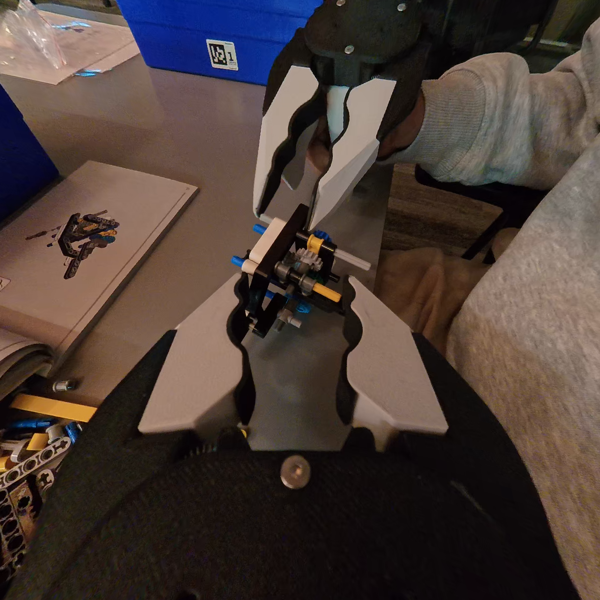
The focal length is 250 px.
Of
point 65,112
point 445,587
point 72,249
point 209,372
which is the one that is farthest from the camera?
point 65,112

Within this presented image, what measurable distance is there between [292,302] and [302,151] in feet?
0.390

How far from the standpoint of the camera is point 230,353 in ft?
0.270

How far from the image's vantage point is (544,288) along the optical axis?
15.9cm

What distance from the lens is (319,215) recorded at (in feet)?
0.475

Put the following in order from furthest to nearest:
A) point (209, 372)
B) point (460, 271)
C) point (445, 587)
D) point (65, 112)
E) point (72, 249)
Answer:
point (65, 112) > point (460, 271) > point (72, 249) > point (209, 372) > point (445, 587)

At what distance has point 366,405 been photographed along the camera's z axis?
0.068 metres

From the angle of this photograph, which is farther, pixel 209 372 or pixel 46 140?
pixel 46 140

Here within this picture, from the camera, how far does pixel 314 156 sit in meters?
0.208

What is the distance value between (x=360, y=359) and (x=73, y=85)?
0.539 m

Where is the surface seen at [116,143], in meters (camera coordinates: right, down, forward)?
(-0.211, -0.180, 0.290)

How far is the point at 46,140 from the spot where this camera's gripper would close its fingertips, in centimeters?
35.7

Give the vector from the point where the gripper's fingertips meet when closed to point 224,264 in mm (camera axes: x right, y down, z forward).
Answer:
(-64, -16, 61)

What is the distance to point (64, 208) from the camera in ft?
0.764

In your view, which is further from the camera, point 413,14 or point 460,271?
point 460,271

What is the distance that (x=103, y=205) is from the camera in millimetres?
237

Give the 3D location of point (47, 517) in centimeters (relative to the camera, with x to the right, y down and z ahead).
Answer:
(-4.7, 4.0, 4.7)

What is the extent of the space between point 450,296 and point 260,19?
1.328 feet

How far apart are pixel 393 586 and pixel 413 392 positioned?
1.62 inches

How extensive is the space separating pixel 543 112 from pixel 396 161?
4.76 inches

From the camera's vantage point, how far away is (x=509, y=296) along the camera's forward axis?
17.1cm

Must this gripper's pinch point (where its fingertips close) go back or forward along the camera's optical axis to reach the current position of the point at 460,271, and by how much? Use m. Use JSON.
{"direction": "forward", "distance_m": 0.115}

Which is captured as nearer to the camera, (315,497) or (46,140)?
(315,497)

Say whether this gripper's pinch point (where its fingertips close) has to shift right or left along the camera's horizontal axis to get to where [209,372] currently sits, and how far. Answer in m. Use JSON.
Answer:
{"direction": "left", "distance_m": 0.027}

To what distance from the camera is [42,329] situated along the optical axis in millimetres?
173

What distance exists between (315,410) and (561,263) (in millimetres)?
183

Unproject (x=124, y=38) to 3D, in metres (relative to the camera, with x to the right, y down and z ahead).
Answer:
(-0.310, -0.461, 0.444)
